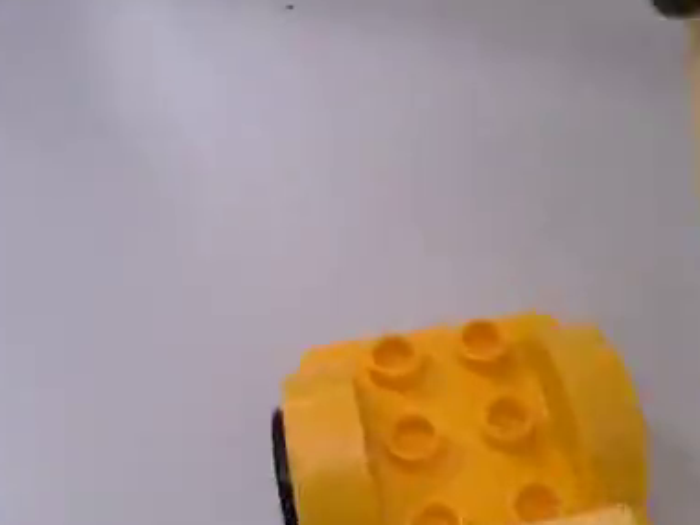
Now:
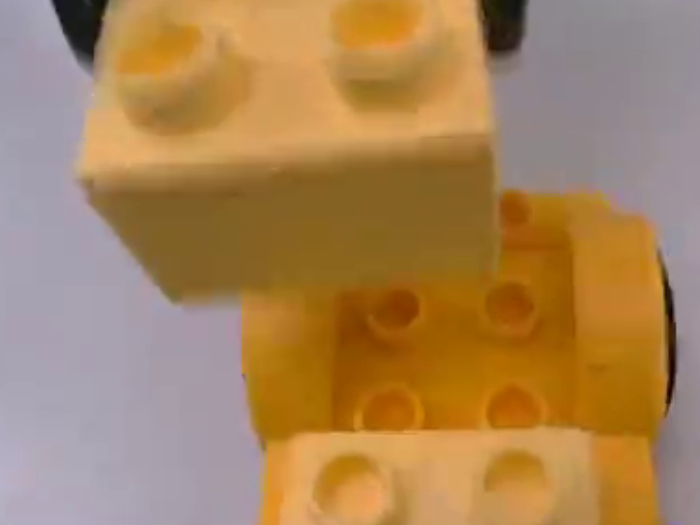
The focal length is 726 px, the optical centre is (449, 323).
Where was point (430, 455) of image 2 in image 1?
moved
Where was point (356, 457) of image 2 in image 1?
moved
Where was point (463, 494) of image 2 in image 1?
moved
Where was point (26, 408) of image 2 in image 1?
out of view
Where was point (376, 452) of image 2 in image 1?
moved
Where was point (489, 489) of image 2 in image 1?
moved
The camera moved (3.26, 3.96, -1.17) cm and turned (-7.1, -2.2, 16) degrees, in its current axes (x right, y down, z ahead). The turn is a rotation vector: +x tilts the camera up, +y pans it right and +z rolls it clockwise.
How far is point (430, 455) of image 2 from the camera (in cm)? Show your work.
In image 1: it moved, so can't triangulate
Estimated depth ≈ 7.6 cm
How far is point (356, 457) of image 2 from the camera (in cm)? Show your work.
In image 1: it moved, so can't triangulate
Estimated depth ≈ 7.6 cm
